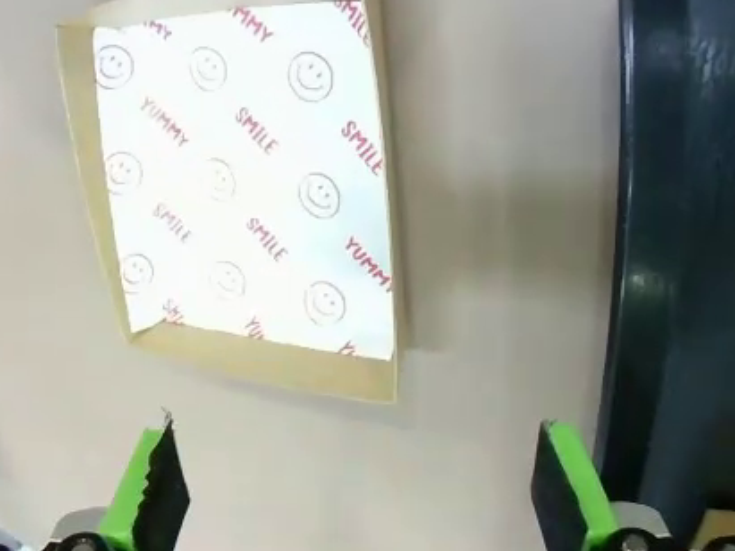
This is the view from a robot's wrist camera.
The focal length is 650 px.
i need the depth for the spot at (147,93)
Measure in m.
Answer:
Around 0.241 metres.
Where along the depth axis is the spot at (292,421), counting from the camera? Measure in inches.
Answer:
The depth is 11.3 inches.
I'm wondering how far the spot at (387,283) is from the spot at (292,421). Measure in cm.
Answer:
Just about 9.6 centimetres.
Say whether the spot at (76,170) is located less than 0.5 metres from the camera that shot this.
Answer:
Yes
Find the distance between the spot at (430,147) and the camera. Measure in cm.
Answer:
Looks like 20.5 centimetres.
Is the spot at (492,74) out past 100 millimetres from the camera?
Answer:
Yes
